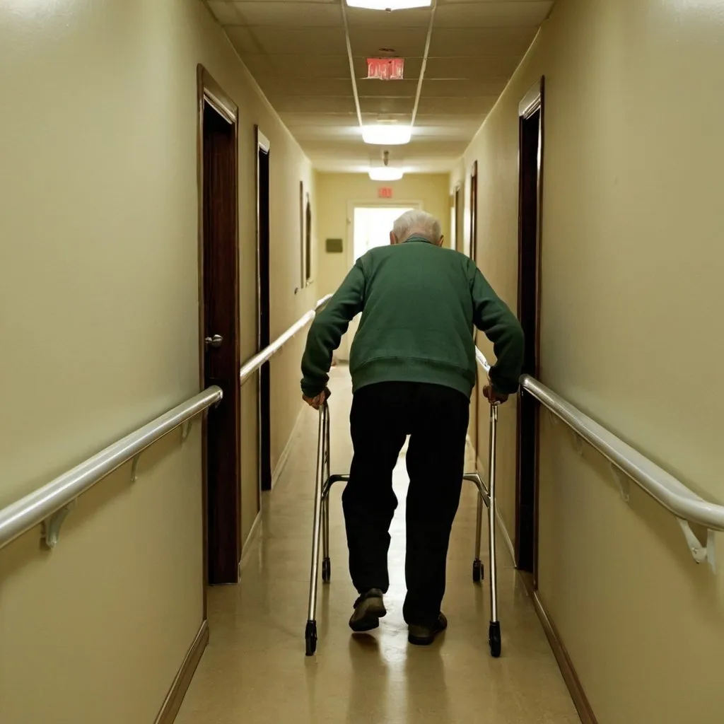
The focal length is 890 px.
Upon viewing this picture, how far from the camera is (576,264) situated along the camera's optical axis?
9.32 feet

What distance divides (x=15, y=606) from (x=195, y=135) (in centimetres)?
193

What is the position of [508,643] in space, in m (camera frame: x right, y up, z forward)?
(0.53, -1.02, 3.24)

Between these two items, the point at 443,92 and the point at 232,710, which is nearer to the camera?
the point at 232,710

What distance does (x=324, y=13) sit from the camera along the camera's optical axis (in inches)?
136

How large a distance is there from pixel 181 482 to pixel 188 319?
529mm

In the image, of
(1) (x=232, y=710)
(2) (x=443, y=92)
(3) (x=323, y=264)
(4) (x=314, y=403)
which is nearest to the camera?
(1) (x=232, y=710)

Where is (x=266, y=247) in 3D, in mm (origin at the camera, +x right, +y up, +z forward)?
(-557, 664, 5195)

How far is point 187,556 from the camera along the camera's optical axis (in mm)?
2934

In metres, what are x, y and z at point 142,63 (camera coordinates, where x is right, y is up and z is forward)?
(-0.58, 0.79, 2.36)

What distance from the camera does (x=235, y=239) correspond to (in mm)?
3730

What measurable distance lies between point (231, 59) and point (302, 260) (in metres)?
4.15

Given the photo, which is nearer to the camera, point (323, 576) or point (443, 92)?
point (323, 576)

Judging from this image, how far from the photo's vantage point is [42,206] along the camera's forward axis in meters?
1.62

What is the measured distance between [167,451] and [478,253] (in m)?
4.02

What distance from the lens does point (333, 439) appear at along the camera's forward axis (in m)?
7.04

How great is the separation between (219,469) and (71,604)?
2.05 m

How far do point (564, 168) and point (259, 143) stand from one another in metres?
2.18

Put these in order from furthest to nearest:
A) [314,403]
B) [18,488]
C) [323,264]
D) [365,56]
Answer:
[323,264] > [365,56] > [314,403] > [18,488]

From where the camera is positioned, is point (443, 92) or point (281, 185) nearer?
point (443, 92)

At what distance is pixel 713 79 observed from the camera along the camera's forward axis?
1618mm

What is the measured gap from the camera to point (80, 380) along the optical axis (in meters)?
1.82

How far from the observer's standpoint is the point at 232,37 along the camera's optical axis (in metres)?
3.76
